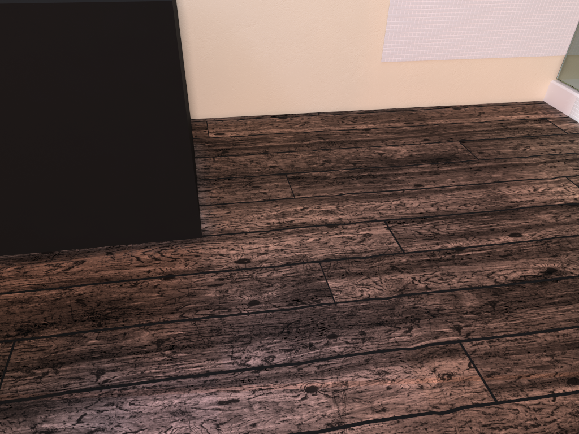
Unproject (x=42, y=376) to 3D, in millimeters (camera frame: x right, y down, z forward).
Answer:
(-636, 360, 1291)

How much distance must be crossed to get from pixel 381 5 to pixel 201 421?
2.13m

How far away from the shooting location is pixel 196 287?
61.8 inches

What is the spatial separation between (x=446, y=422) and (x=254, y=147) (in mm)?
1555

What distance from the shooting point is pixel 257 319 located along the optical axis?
1.47 m

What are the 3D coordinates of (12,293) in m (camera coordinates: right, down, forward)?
(-0.85, 0.17, 1.53)

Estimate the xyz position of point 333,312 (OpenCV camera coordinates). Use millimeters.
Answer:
(131, 225, 1497)

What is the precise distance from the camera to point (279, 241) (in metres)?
1.77

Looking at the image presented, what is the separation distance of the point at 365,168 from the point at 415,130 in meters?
0.53

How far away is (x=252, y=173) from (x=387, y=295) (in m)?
0.90

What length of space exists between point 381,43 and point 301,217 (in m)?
1.22

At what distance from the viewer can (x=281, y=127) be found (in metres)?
2.57

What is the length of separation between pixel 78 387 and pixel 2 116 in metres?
0.76

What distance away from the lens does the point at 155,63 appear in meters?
1.36

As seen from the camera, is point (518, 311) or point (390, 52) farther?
point (390, 52)

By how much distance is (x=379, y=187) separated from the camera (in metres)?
2.10

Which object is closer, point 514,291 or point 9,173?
point 9,173

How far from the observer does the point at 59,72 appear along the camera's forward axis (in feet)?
4.35

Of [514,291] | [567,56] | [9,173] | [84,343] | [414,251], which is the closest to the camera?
[84,343]

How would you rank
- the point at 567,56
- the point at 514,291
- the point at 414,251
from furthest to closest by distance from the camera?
the point at 567,56, the point at 414,251, the point at 514,291

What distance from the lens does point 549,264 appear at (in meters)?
1.70

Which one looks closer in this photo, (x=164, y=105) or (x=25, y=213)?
(x=164, y=105)

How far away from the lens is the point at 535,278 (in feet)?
5.37
